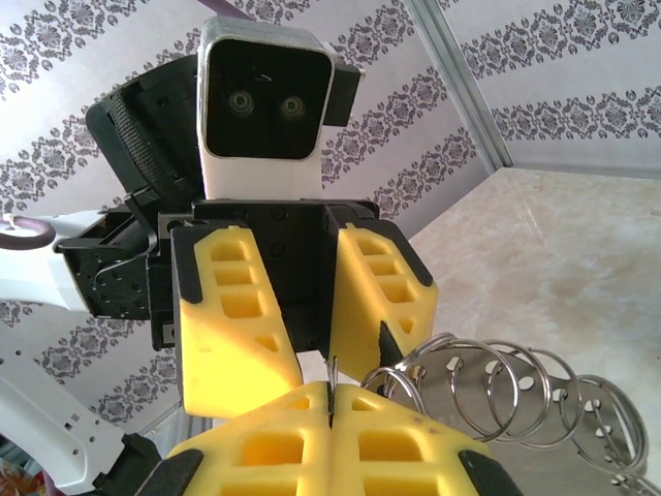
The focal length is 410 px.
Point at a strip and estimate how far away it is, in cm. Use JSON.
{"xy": [450, 154], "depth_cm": 81.9}
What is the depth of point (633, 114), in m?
0.529
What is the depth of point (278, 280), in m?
0.174
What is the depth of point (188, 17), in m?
0.643
